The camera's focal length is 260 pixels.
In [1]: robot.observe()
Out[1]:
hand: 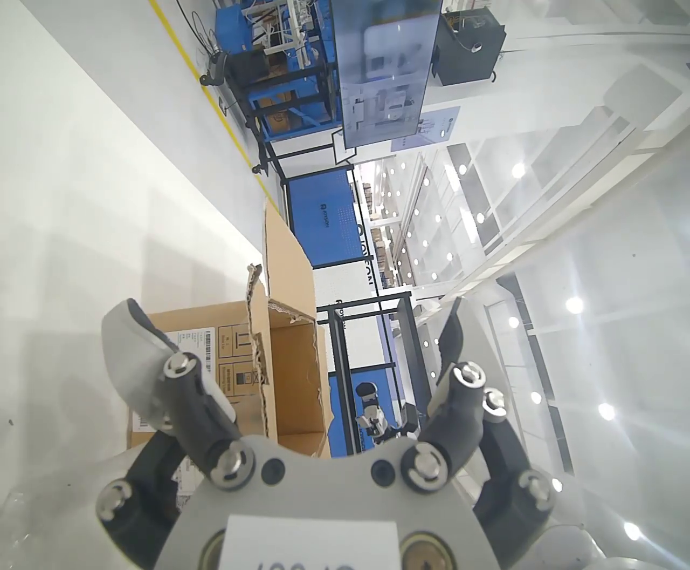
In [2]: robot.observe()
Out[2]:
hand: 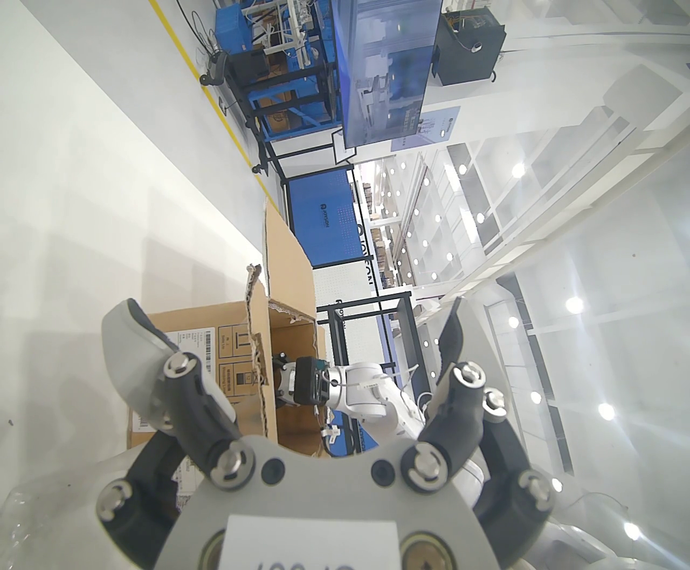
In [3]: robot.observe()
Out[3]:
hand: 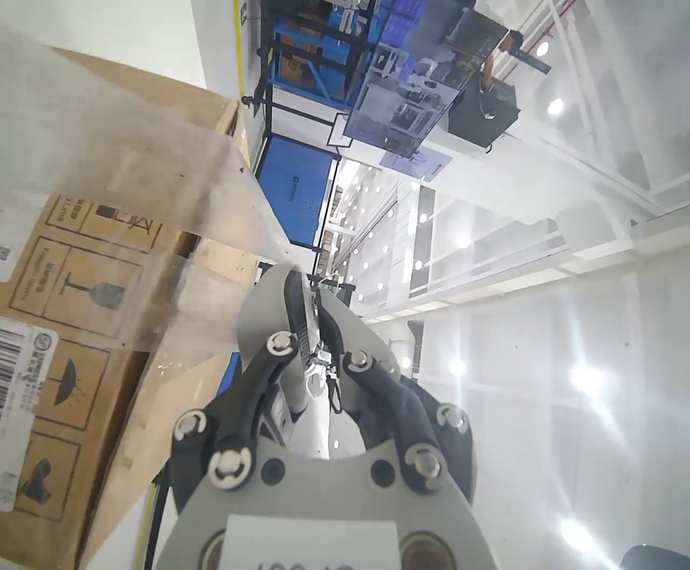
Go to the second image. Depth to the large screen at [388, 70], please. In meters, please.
2.13 m
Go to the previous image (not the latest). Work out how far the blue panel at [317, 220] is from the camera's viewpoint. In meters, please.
3.75 m
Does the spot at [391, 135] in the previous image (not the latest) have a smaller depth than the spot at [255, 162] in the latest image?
yes
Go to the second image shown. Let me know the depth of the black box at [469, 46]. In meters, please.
2.67 m
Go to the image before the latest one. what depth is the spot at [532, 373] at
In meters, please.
5.17 m
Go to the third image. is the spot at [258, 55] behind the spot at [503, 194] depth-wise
no
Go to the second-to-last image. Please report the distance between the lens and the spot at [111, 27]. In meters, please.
1.04 m
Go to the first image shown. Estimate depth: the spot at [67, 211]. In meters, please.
0.22 m
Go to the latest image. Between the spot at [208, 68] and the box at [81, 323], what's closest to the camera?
the box at [81, 323]
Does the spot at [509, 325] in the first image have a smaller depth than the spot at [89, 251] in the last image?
no
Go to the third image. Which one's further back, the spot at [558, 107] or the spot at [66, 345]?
the spot at [558, 107]
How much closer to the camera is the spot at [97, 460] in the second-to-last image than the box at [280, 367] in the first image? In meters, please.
0.36 m
